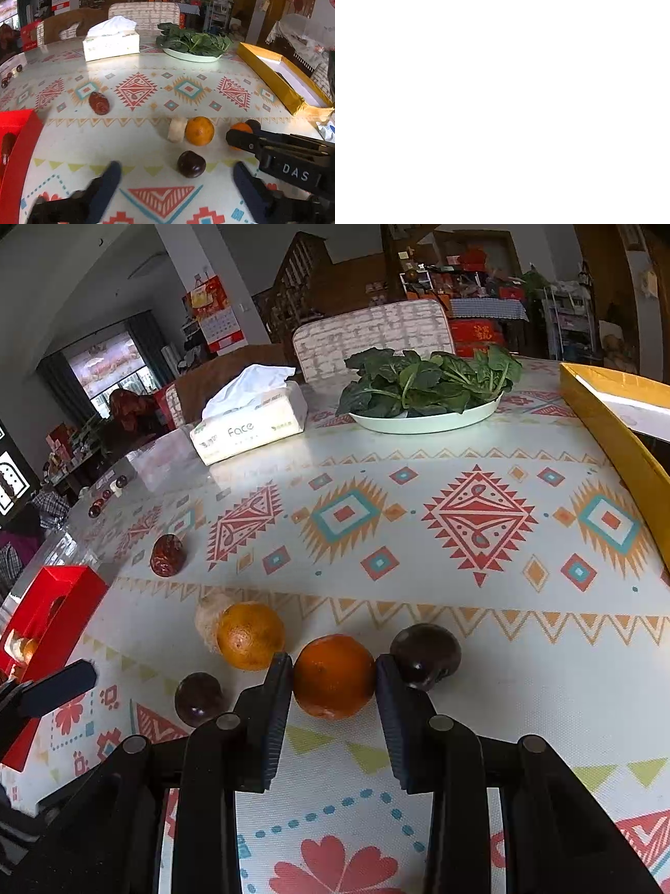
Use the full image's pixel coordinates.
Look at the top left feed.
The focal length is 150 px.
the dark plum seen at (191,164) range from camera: 14 cm.
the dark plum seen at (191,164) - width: 3 cm.
